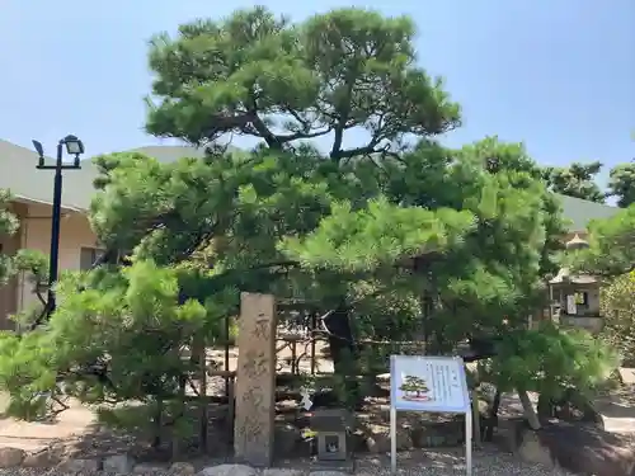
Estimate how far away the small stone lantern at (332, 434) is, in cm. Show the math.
Edge pixels: (330, 408), (330, 461)
Actual size ~ 36.1 cm
Apparent size = 461 - 408 = 53 px
Focal length ~ 590 px
Distance from the camera = focal length * actual size / apparent size = 590 * 36.1 / 53 = 401.9 cm
